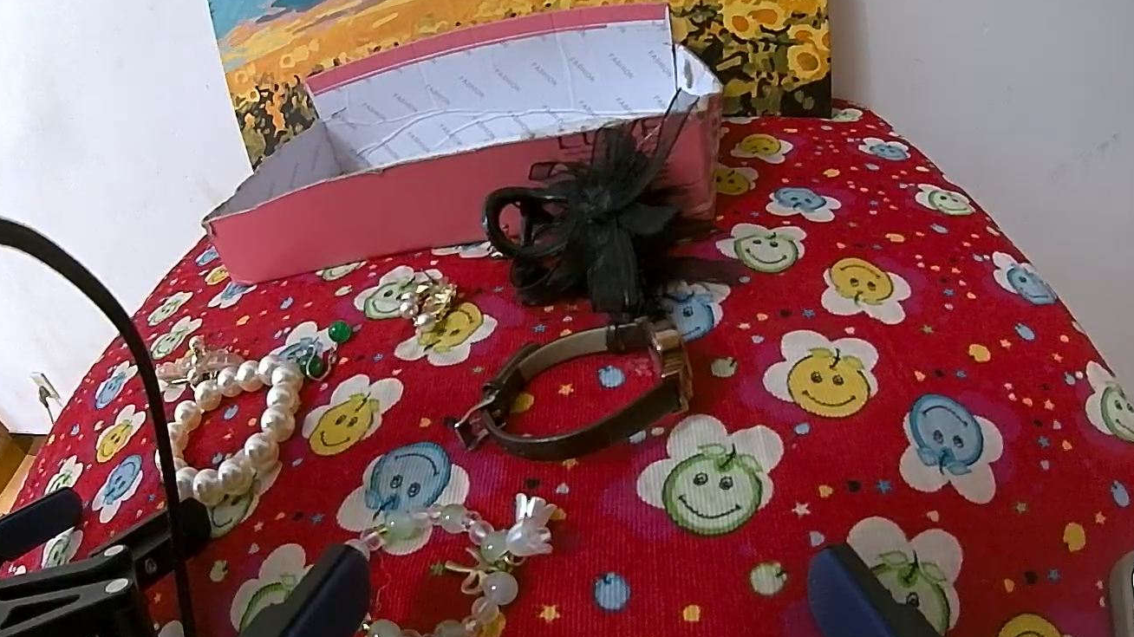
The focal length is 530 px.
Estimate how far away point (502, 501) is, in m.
0.143
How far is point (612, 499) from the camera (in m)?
0.139
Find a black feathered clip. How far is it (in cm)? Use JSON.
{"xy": [602, 230], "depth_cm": 17.6}
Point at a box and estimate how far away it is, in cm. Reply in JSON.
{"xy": [428, 125], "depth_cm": 35.8}
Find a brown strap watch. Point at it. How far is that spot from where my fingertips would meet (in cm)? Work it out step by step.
Where the fingertips would meet: at (591, 541), depth ≈ 12.9 cm
Brown strap watch: at (486, 422), depth ≈ 15.4 cm
Forward = object depth − fingertip depth = 15.4 − 12.9 = 2.5 cm
Right of the fingertips ≈ -3.1 cm
Down from the fingertips ≈ -2.8 cm
Distance = √(forward² + right² + down²) = √(2.5² + (-3.1)² + (-2.8)²) = 4.9 cm
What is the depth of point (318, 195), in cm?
22.3
